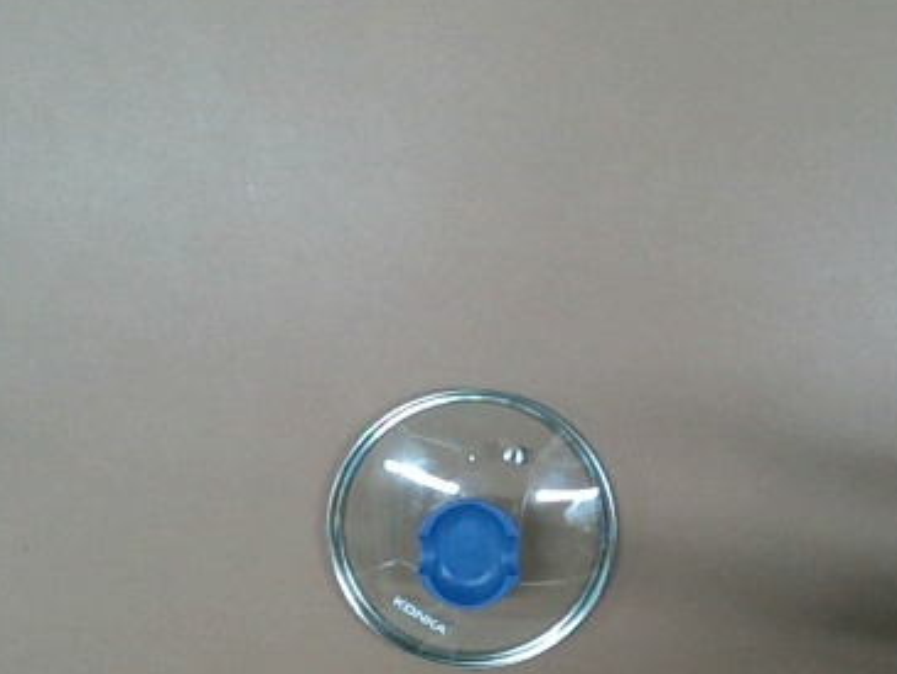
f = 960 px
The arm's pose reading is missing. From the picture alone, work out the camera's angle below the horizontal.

86°

